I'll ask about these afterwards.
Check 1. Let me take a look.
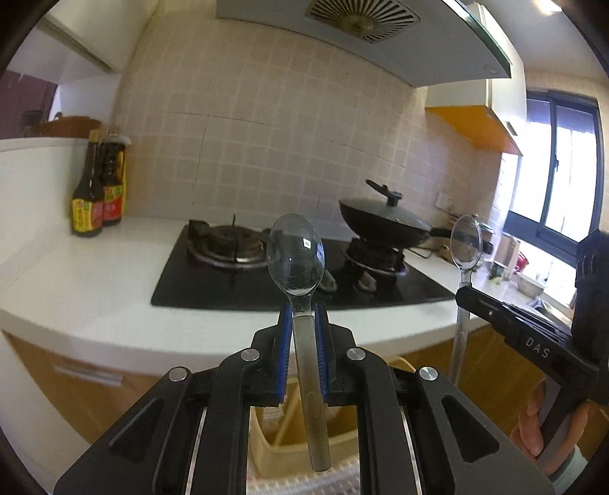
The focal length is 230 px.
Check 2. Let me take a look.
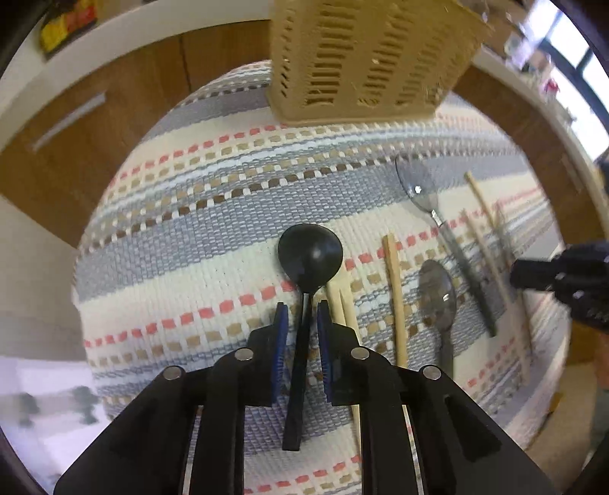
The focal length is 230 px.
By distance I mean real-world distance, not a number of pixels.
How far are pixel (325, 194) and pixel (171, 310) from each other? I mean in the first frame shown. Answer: 0.704 meters
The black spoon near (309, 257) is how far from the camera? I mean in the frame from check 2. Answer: 0.128 meters
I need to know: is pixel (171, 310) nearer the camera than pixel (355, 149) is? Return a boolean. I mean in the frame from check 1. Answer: true
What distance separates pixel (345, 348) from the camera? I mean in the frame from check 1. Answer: 0.083 meters
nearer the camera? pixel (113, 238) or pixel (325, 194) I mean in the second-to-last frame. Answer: pixel (113, 238)
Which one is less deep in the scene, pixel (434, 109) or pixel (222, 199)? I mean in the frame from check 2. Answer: pixel (222, 199)
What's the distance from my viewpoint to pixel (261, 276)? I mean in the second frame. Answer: 0.135 meters
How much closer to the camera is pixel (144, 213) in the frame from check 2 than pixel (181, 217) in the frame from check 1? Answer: 0.578 meters
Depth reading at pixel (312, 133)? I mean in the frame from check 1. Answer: 0.760 meters
